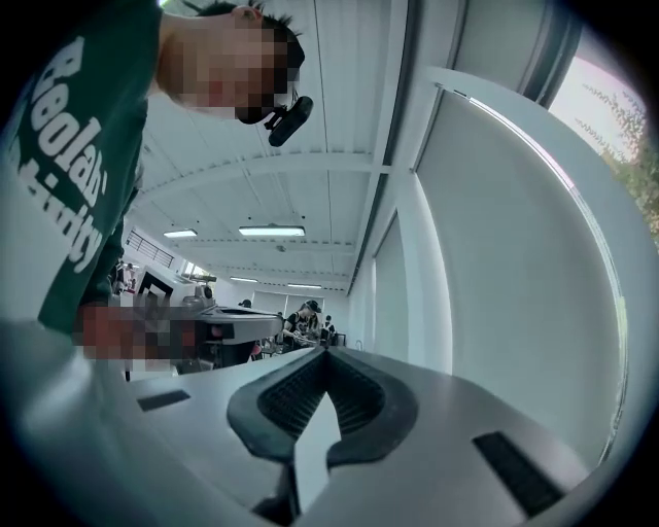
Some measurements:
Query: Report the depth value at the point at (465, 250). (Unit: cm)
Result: 65.7cm
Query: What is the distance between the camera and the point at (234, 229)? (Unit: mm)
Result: 2823mm
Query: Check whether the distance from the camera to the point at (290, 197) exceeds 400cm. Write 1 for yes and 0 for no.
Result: 0
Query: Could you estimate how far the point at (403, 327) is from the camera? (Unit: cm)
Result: 136.6cm
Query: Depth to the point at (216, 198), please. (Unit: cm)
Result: 202.5cm
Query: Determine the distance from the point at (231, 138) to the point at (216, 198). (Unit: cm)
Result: 111.1cm
